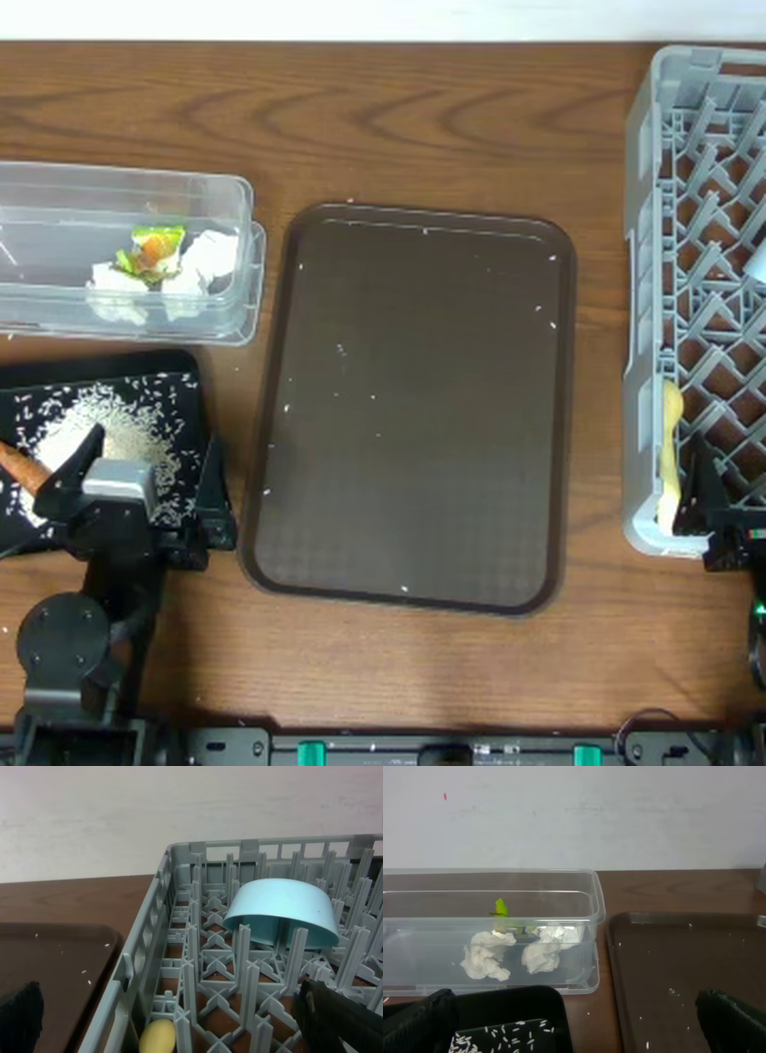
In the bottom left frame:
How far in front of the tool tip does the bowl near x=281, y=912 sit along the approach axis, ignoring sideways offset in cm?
around 14.0 centimeters
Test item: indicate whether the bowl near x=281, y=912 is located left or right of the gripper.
right
